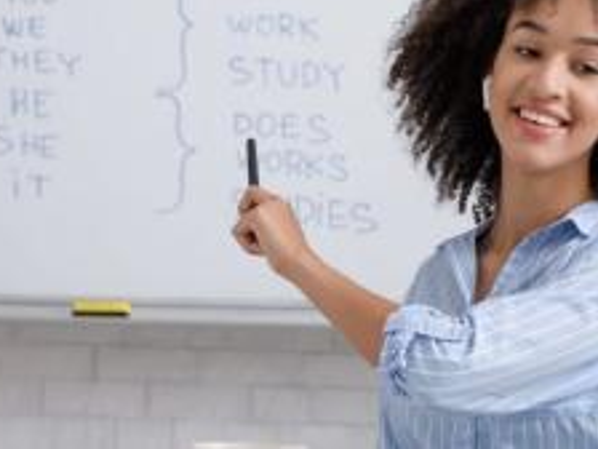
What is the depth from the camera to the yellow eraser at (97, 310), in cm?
277.1
